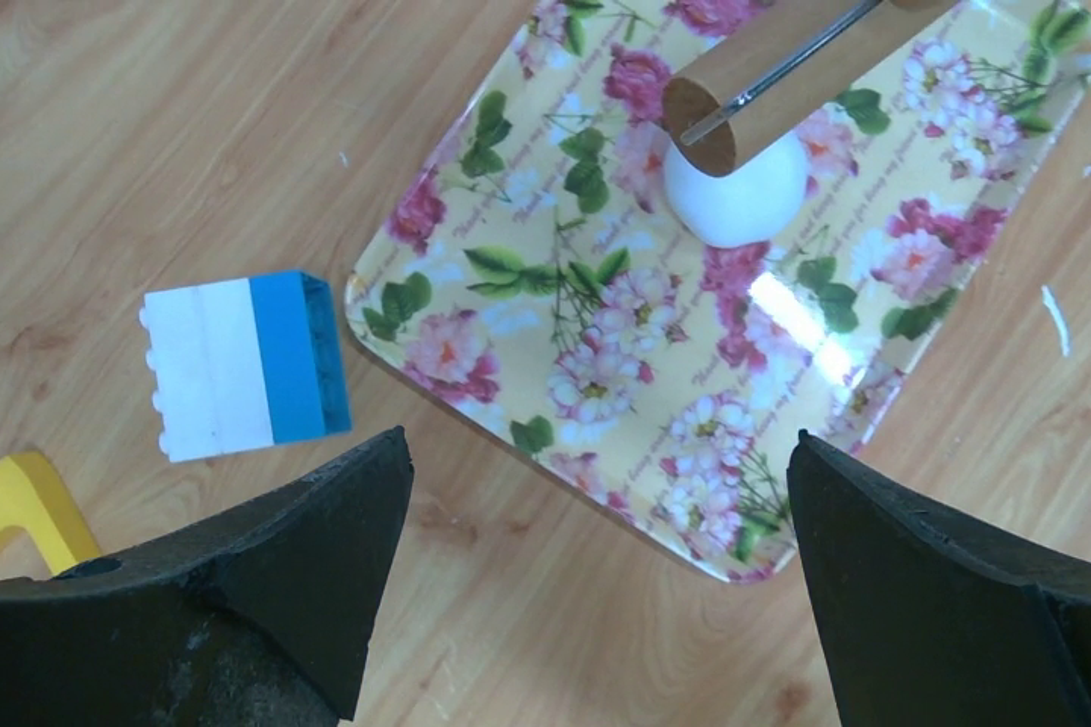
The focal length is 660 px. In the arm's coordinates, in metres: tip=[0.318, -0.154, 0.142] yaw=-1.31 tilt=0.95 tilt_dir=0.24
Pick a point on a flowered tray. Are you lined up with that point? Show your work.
Flowered tray: pixel (644, 352)
Spot straight below the gripper: (592, 428)
Gap right in the picture ≈ 0.021 m
Gap up in the picture ≈ 0.033 m
Picture right, in the arm's axes = (cos(yaw), sin(yaw)) = (cos(-1.31), sin(-1.31)) = (0.258, -0.966)
Picture up, in the arm's axes = (-sin(yaw), cos(yaw)) = (0.966, 0.258)
Move = gap right × picture right + gap up × picture up = 0.021 × (0.258, -0.966) + 0.033 × (0.966, 0.258) = (0.037, -0.012) m
New position = tip + move = (0.318, -0.154) + (0.037, -0.012) = (0.355, -0.166) m
Distance to move = √(0.037² + (-0.012)²) = 0.039 m
Lined up (within 0.02 m)? 0.039 ≥ 0.02, so no
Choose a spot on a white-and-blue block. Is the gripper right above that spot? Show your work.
White-and-blue block: pixel (243, 340)
Spot straight below the gripper: (592, 428)
Gap right in the picture ≈ -0.131 m
Gap up in the picture ≈ 0.033 m
Picture right, in the arm's axes = (cos(yaw), sin(yaw)) = (cos(-1.31), sin(-1.31)) = (0.258, -0.966)
Picture up, in the arm's axes = (-sin(yaw), cos(yaw)) = (0.966, 0.258)
Move = gap right × picture right + gap up × picture up = -0.131 × (0.258, -0.966) + 0.033 × (0.966, 0.258) = (-0.002, 0.135) m
New position = tip + move = (0.318, -0.154) + (-0.002, 0.135) = (0.316, -0.019) m
Distance to move = √((-0.002)² + 0.135²) = 0.135 m
Lined up (within 0.02 m)? 0.135 ≥ 0.02, so no
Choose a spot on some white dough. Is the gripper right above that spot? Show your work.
White dough: pixel (738, 208)
Spot straight below the gripper: (592, 428)
Gap right in the picture ≈ 0.055 m
Gap up in the picture ≈ 0.087 m
Picture right, in the arm's axes = (cos(yaw), sin(yaw)) = (cos(-1.31), sin(-1.31)) = (0.258, -0.966)
Picture up, in the arm's axes = (-sin(yaw), cos(yaw)) = (0.966, 0.258)
Move = gap right × picture right + gap up × picture up = 0.055 × (0.258, -0.966) + 0.087 × (0.966, 0.258) = (0.098, -0.031) m
New position = tip + move = (0.318, -0.154) + (0.098, -0.031) = (0.416, -0.185) m
Distance to move = √(0.098² + (-0.031)²) = 0.103 m
Lined up (within 0.02 m)? 0.103 ≥ 0.02, so no
